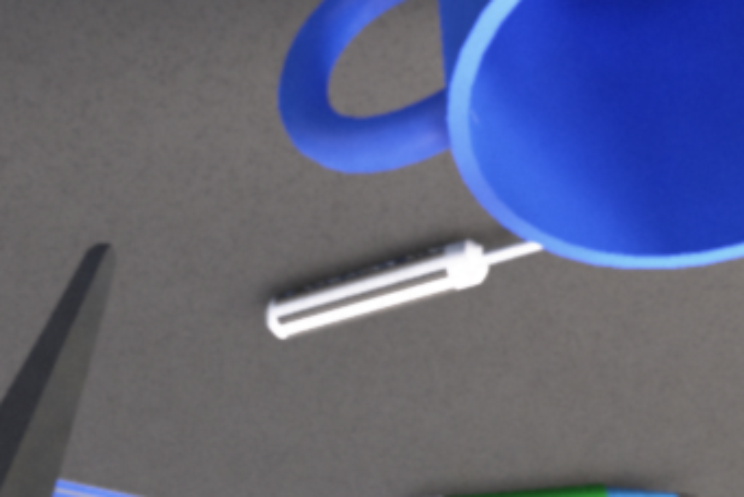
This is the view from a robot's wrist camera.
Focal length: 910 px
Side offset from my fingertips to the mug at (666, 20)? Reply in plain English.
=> The left/right gap between the gripper fingers and the mug at (666, 20) measures 2.0 inches to the right.
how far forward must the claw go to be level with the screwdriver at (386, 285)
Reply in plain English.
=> The axial distance from the jaws to the screwdriver at (386, 285) is 3.4 inches.
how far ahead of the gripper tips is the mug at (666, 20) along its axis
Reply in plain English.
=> Along the tool axis, the mug at (666, 20) sits beyond the tool tip by 3.1 inches.
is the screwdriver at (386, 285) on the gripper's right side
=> no
